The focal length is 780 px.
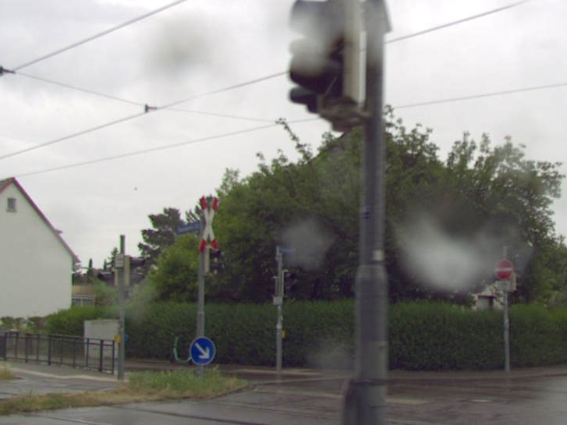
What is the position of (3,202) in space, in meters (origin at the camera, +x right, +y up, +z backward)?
(-21.17, 0.64, -61.11)

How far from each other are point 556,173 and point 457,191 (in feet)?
15.8

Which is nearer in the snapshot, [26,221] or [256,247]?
[256,247]

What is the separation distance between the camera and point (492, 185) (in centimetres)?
2432

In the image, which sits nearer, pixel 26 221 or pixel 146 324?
pixel 146 324

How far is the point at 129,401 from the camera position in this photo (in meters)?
14.0

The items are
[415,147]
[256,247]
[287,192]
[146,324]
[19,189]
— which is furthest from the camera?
[19,189]

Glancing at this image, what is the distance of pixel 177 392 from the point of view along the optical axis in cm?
1568

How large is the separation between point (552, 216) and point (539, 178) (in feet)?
7.65

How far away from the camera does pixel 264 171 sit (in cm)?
2795

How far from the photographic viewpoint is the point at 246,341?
26.8m

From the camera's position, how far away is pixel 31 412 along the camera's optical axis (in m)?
12.6

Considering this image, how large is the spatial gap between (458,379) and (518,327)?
2497 mm

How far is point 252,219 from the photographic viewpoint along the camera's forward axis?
93.4 feet

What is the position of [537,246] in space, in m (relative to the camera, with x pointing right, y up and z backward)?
(8.76, -1.12, -26.29)

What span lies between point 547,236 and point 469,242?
336 cm

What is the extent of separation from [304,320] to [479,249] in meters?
6.04

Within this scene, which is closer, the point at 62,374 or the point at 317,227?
the point at 62,374

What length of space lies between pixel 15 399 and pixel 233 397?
4.08 metres

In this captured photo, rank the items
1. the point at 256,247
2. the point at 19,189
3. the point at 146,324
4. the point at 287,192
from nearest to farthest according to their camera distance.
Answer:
the point at 287,192
the point at 256,247
the point at 146,324
the point at 19,189

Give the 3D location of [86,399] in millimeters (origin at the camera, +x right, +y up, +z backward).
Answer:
(-3542, -3281, -14053)

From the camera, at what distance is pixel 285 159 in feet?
84.9

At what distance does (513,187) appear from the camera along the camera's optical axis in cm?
2491
